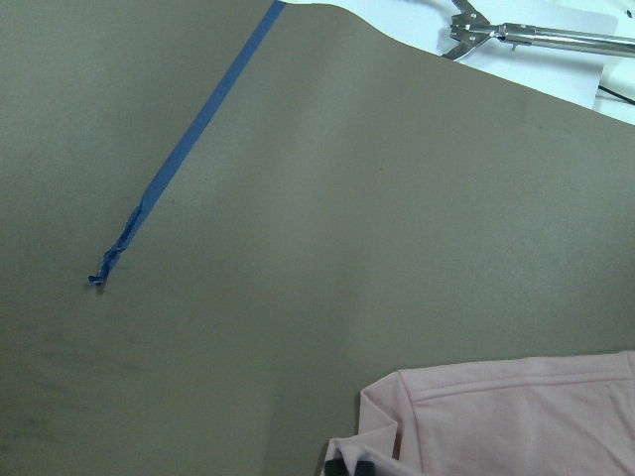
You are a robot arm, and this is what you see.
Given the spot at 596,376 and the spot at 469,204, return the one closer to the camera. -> the spot at 596,376
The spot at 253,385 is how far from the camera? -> about 9.2 in
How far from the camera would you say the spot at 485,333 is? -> about 10.1 in
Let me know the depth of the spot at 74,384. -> about 9.0 in
